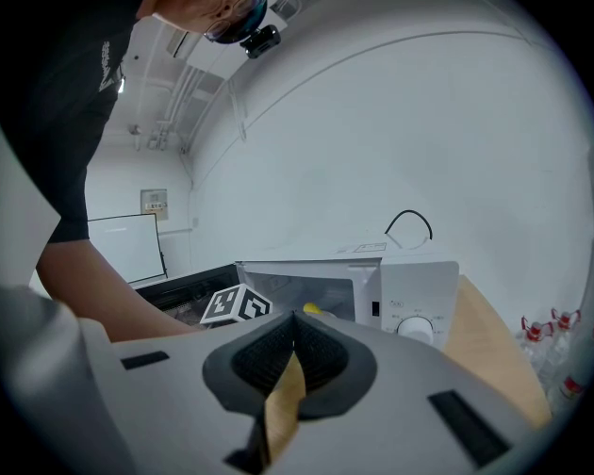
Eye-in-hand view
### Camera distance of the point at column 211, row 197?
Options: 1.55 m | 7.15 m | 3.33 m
1.55 m

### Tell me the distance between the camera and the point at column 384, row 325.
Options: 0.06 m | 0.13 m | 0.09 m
0.13 m

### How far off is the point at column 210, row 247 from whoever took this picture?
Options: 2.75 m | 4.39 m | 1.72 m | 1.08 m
1.72 m

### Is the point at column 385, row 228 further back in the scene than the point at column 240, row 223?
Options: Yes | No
No

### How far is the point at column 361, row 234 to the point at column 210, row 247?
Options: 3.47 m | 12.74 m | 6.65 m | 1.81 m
1.81 m

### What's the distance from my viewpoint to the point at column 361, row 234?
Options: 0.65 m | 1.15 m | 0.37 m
0.65 m

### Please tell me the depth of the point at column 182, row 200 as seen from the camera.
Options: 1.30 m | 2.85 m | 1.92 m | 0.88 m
1.92 m

